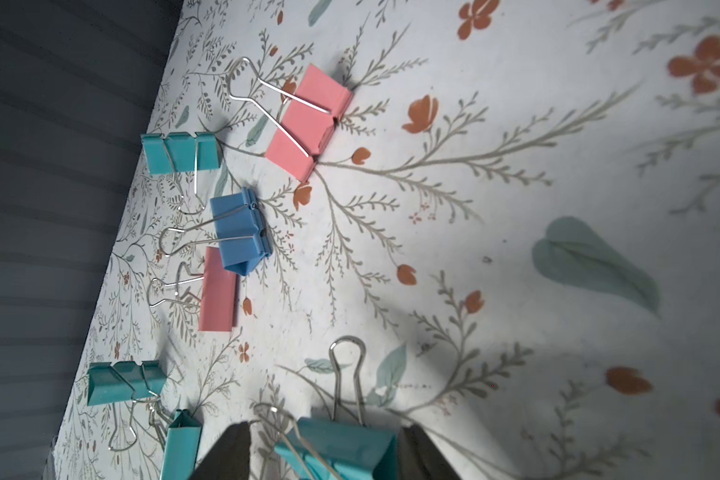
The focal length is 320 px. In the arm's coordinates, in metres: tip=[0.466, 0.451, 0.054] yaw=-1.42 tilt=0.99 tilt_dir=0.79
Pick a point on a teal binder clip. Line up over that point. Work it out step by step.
Teal binder clip: at (182, 439)
Where the gripper would land: (385, 424)
Gap right in the image: about -0.153 m
Gap up in the image: about -0.027 m
Image right, in the arm's axes = (cos(yaw), sin(yaw)) = (cos(-1.42), sin(-1.42)) = (0.150, -0.989)
Image up, in the arm's axes = (-sin(yaw), cos(yaw)) = (0.989, 0.150)
Move = gap right * image right + gap up * image up = -0.153 * (0.150, -0.989) + (-0.027) * (0.989, 0.150) = (-0.050, 0.147) m
New position = tip + move = (0.466, 0.451) + (-0.050, 0.147) = (0.416, 0.598) m
Length of the move = sqrt((-0.050)^2 + 0.147^2) = 0.155 m
Lined up before moving (within 0.02 m)? 0.155 >= 0.02, so no
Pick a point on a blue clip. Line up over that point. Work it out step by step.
Blue clip: at (126, 380)
Where the gripper would land: (385, 424)
Gap right in the image: about -0.211 m
Gap up in the image: about 0.005 m
Image right, in the arm's axes = (cos(yaw), sin(yaw)) = (cos(-1.42), sin(-1.42)) = (0.150, -0.989)
Image up, in the arm's axes = (-sin(yaw), cos(yaw)) = (0.989, 0.150)
Move = gap right * image right + gap up * image up = -0.211 * (0.150, -0.989) + 0.005 * (0.989, 0.150) = (-0.027, 0.209) m
New position = tip + move = (0.466, 0.451) + (-0.027, 0.209) = (0.439, 0.660) m
Length of the move = sqrt((-0.027)^2 + 0.209^2) = 0.211 m
Lined up before moving (within 0.02 m)? 0.211 >= 0.02, so no
